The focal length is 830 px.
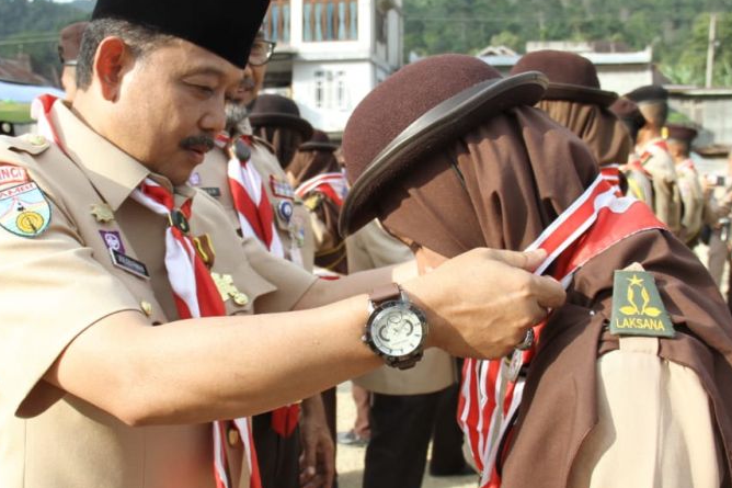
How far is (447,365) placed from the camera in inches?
180

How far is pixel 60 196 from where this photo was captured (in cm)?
168

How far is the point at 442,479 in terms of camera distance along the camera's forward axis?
5716mm

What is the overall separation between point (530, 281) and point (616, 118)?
9.92 feet

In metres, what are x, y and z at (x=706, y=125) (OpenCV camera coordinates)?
(16.51, -5.74, 40.89)

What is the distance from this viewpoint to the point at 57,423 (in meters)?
1.65

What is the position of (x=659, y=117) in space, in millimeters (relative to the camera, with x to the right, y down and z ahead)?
(2525, -1086, 7247)

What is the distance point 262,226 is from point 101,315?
2195 millimetres

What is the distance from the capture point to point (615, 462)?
1.33 meters

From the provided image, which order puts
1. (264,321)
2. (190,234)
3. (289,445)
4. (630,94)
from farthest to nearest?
1. (630,94)
2. (289,445)
3. (190,234)
4. (264,321)

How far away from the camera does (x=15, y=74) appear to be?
32.3 m

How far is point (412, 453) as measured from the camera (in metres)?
4.32

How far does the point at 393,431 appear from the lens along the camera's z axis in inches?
170

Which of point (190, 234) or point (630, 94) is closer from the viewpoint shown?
point (190, 234)

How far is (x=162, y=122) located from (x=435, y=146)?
64 centimetres

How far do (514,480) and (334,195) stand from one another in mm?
4094

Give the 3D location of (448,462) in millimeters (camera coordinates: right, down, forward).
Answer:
(570, 1506, 5734)

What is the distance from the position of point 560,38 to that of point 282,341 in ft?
274

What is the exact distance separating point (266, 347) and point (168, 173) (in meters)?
0.77

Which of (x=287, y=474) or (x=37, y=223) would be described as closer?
(x=37, y=223)

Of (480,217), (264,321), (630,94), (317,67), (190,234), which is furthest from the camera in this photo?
(317,67)

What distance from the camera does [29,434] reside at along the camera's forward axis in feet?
5.40

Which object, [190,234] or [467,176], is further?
[190,234]
